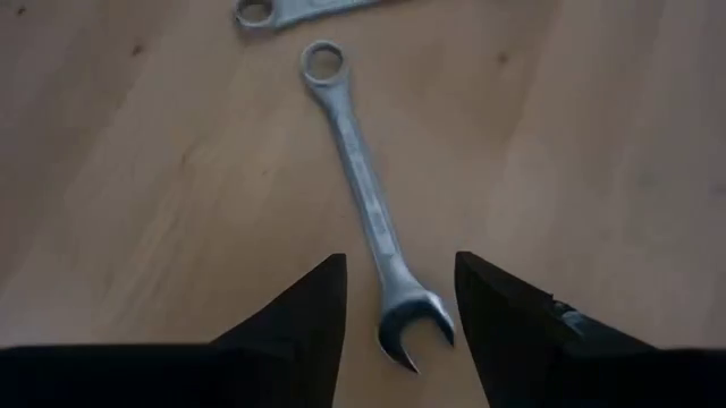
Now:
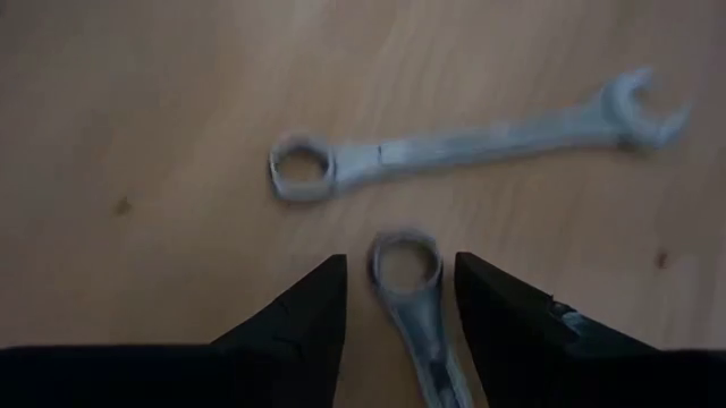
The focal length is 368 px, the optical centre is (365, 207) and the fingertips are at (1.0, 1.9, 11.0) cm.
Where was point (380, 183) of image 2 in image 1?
[311, 21]
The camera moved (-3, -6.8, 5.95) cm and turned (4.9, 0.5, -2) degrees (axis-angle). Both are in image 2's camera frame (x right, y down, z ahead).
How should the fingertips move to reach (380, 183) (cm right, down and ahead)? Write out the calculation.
Same point in image 1: (311, 21)
Lens distortion: small
Without the rotation = (311, 21) rotated by (-4.9, -0.5, 2) degrees = (316, 57)
Disparity in y = 57 − 183 = -126 px
Pixels from centre = 57 − 207 = -150 px
Depth = (focal length × move down − pixels from centre × move ahead) ÷ disparity = (368 × (-6.8) − (-150) × 5.95) ÷ (-126) = (-2502.4 − (-892.5)) ÷ (-126) = -1609.9 ÷ (-126) = 12.8 cm
Right of the camera = (x − centre x) × depth ÷ focal length = (380 − 365) × 12.8 ÷ 368 = 0.5 cm
Down from the camera = (y − centre y) × depth ÷ focal length = (183 − 207) × 12.8 ÷ 368 = -0.8 cm
Offset = (right, down, depth) − fingertips = (0.5, -0.8, 12.8) − (1.0, 1.9, 11.0) = (-0.5, -2.7, 1.8) cm
If I closed now, would that point be between the fingertips? no
